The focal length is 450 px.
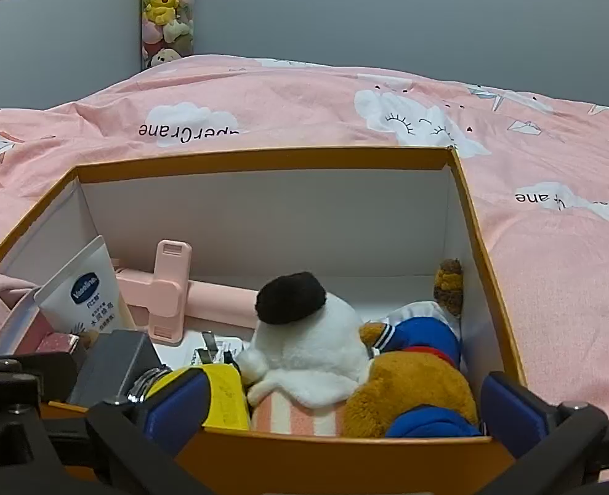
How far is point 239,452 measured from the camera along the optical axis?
138 mm

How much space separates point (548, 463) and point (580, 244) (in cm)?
35.3

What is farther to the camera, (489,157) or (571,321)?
(489,157)

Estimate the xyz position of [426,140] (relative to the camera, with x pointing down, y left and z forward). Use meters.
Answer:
(-0.175, -0.195, 0.717)

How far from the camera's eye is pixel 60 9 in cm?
157.3

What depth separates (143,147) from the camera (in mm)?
600

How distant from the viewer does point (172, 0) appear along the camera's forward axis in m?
1.969

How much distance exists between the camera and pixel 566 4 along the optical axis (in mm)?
1564

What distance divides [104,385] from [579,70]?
7.036 ft

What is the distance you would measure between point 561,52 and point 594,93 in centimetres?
24.2

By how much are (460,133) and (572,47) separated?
1438 millimetres

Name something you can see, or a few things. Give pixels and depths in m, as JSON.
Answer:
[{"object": "Vaseline tube", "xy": [85, 293], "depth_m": 0.248}, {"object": "white plush", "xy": [315, 346], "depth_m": 0.214}, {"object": "brown plush", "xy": [411, 389], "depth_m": 0.188}]

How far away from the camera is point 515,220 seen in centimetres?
40.5

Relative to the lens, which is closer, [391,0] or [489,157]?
[489,157]

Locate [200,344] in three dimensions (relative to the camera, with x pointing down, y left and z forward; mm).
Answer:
(70, 76, 326)

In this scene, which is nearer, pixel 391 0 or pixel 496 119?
pixel 496 119

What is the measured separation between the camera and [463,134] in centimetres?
75.5

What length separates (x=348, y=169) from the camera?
319 mm
